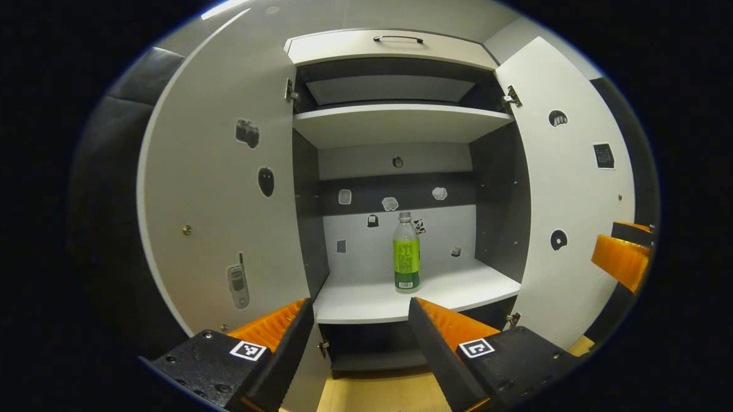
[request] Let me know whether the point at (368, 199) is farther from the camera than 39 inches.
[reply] no
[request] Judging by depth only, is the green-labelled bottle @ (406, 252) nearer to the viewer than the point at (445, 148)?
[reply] yes
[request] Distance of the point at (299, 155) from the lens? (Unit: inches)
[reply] Depth: 15.7 inches.
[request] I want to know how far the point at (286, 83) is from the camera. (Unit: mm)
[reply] That's 270 millimetres.
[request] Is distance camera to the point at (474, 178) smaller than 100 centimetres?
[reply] yes
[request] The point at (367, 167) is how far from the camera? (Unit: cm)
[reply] About 57.9 centimetres.
